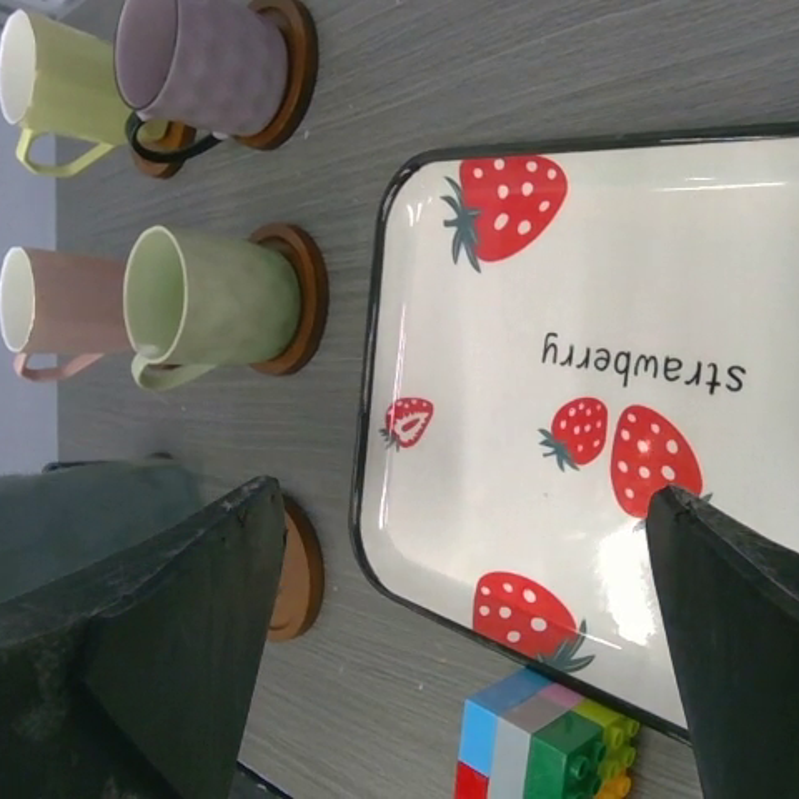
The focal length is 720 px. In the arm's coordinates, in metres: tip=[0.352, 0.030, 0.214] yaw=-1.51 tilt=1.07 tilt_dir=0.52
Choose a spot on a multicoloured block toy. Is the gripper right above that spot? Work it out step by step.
Multicoloured block toy: pixel (543, 741)
Where the gripper would land: (770, 462)
Error right in the image ≈ -0.081 m
Error up in the image ≈ -0.121 m
Image right, in the arm's axes = (cos(yaw), sin(yaw)) = (cos(-1.51), sin(-1.51)) = (0.061, -0.998)
Image up, in the arm's axes = (-sin(yaw), cos(yaw)) = (0.998, 0.061)
Move = error right × image right + error up × image up = -0.081 × (0.061, -0.998) + (-0.121) × (0.998, 0.061) = (-0.126, 0.073) m
Goal = tip + move = (0.352, 0.030) + (-0.126, 0.073) = (0.226, 0.103) m
Distance to move = √((-0.126)² + 0.073²) = 0.146 m
Lined up (within 0.02 m)? 0.146 ≥ 0.02, so no
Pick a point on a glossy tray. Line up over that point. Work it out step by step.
Glossy tray: pixel (794, 317)
Where the gripper would land: (770, 462)
Error right in the image ≈ 0.013 m
Error up in the image ≈ 0.060 m
Image right, in the arm's axes = (cos(yaw), sin(yaw)) = (cos(-1.51), sin(-1.51)) = (0.061, -0.998)
Image up, in the arm's axes = (-sin(yaw), cos(yaw)) = (0.998, 0.061)
Move = error right × image right + error up × image up = 0.013 × (0.061, -0.998) + 0.060 × (0.998, 0.061) = (0.061, -0.009) m
Goal = tip + move = (0.352, 0.030) + (0.061, -0.009) = (0.413, 0.021) m
Distance to move = √(0.061² + (-0.009)²) = 0.062 m
Lined up before the move (within 0.02 m)? 0.062 ≥ 0.02, so no
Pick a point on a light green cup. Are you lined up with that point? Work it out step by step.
Light green cup: pixel (210, 283)
Where the gripper would land: (770, 462)
Error right in the image ≈ -0.308 m
Error up in the image ≈ 0.104 m
Image right, in the arm's axes = (cos(yaw), sin(yaw)) = (cos(-1.51), sin(-1.51)) = (0.061, -0.998)
Image up, in the arm's axes = (-sin(yaw), cos(yaw)) = (0.998, 0.061)
Move = error right × image right + error up × image up = -0.308 × (0.061, -0.998) + 0.104 × (0.998, 0.061) = (0.085, 0.314) m
Goal = tip + move = (0.352, 0.030) + (0.085, 0.314) = (0.437, 0.344) m
Distance to move = √(0.085² + 0.314²) = 0.325 m
Lined up (within 0.02 m)? 0.325 ≥ 0.02, so no
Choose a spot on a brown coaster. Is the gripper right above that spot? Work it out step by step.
Brown coaster: pixel (303, 84)
Where the gripper would land: (770, 462)
Error right in the image ≈ -0.303 m
Error up in the image ≈ 0.252 m
Image right, in the arm's axes = (cos(yaw), sin(yaw)) = (cos(-1.51), sin(-1.51)) = (0.061, -0.998)
Image up, in the arm's axes = (-sin(yaw), cos(yaw)) = (0.998, 0.061)
Move = error right × image right + error up × image up = -0.303 × (0.061, -0.998) + 0.252 × (0.998, 0.061) = (0.233, 0.318) m
Goal = tip + move = (0.352, 0.030) + (0.233, 0.318) = (0.585, 0.348) m
Distance to move = √(0.233² + 0.318²) = 0.394 m
Lined up (within 0.02 m)? 0.394 ≥ 0.02, so no
